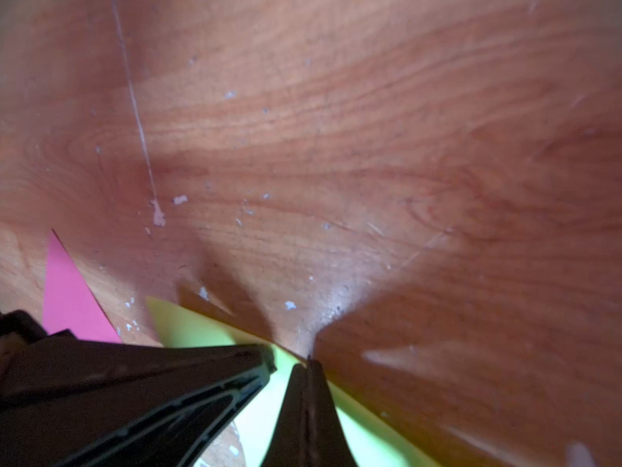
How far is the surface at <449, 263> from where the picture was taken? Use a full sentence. The surface at <449, 263> has a depth from the camera of 71 mm.
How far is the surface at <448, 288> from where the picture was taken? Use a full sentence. The surface at <448, 288> has a depth from the camera of 73 mm.
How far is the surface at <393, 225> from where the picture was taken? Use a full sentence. The surface at <393, 225> has a depth from the camera of 76 mm.
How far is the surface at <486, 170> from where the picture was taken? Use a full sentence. The surface at <486, 170> has a depth from the camera of 63 mm.
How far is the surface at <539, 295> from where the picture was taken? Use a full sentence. The surface at <539, 295> has a depth from the camera of 63 mm.
